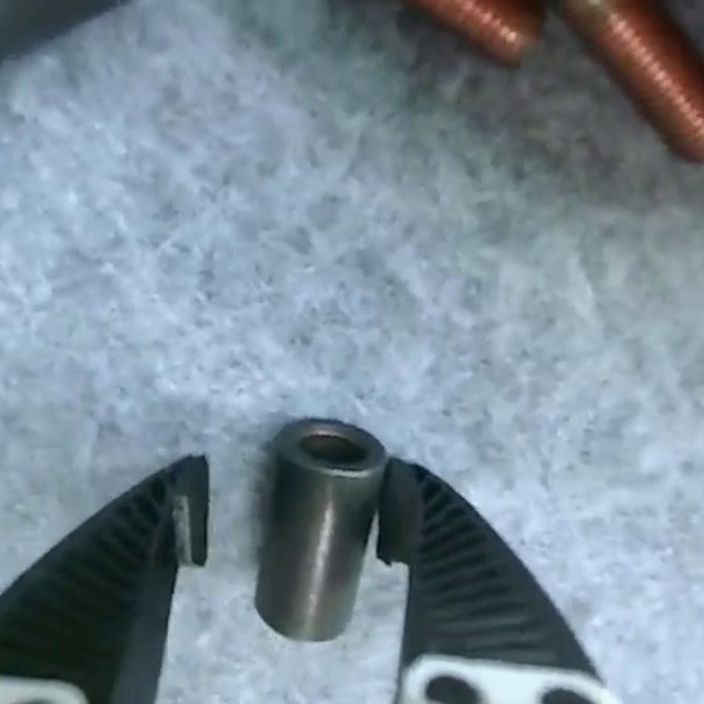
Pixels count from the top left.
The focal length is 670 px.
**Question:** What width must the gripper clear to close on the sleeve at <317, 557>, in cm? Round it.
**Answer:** 2

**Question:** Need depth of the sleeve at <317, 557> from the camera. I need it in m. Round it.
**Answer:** 0.11

